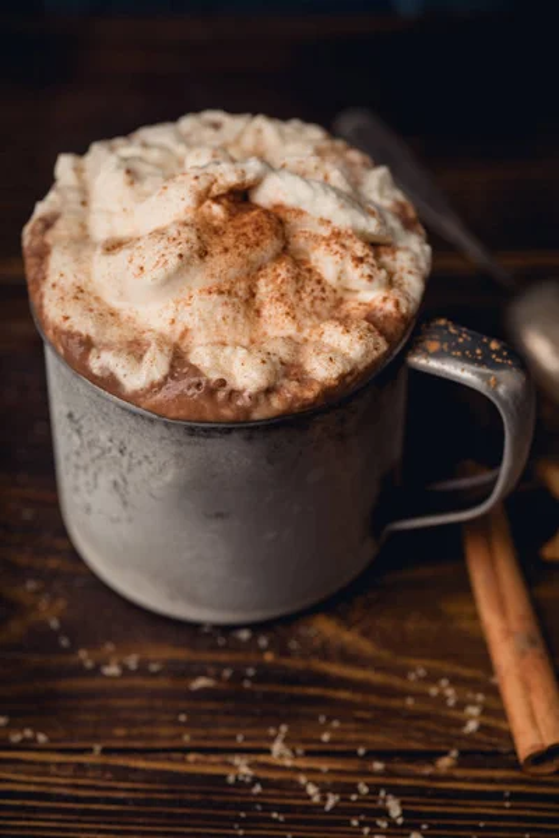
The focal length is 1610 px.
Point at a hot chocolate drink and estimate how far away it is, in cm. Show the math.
Location: (225, 266)
Edges: (27, 263), (426, 268)
Apparent span = √((426 − 27)² + (268 − 263)²) = 399 px
Actual span ≈ 9.0 cm
Depth = focal length × actual span ÷ apparent span = 1610 × 9.0 ÷ 399 = 36.3 cm
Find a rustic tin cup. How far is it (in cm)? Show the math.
Location: (259, 485)
Edges: (66, 527), (531, 422)
Apparent span = √((531 − 66)² + (527 − 422)²) = 477 px
Actual span ≈ 10.9 cm
Depth = focal length × actual span ÷ apparent span = 1610 × 10.9 ÷ 477 = 36.8 cm
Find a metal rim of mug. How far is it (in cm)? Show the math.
Location: (231, 423)
Edges: (44, 342), (368, 384)
Apparent span = √((368 − 44)² + (384 − 342)²) = 327 px
Actual span ≈ 7.1 cm
Depth = focal length × actual span ÷ apparent span = 1610 × 7.1 ÷ 327 = 35.0 cm
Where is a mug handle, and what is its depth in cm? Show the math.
Location: (501, 390)
Edges: (461, 518), (478, 334)
Apparent span = √((478 − 461)² + (518 − 334)²) = 185 px
Actual span ≈ 4.2 cm
Depth = focal length × actual span ÷ apparent span = 1610 × 4.2 ÷ 185 = 36.6 cm
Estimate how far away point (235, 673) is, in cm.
39.3
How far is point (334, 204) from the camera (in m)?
0.369
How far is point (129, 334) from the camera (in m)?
0.355
